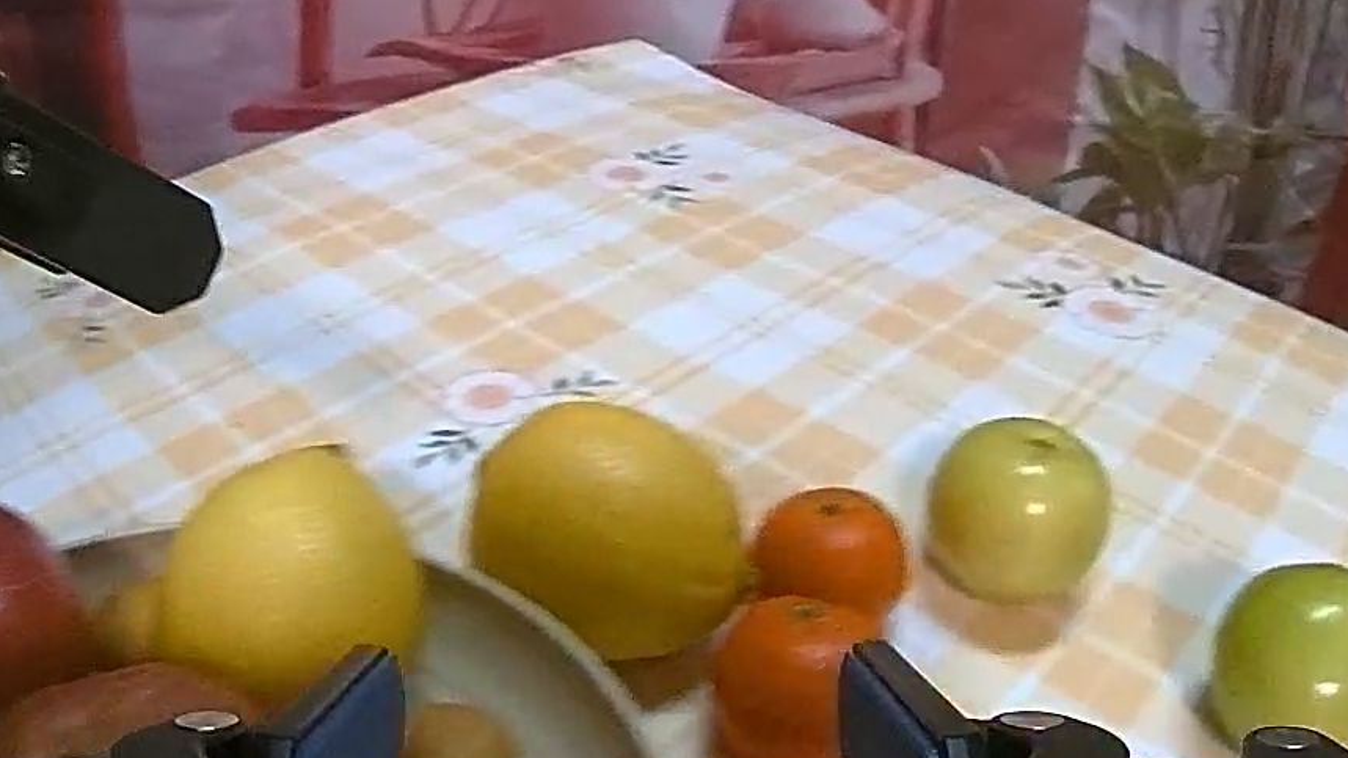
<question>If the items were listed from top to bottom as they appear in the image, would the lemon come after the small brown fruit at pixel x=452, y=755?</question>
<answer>No</answer>
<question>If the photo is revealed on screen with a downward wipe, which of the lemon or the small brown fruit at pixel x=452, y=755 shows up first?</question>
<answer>The lemon</answer>
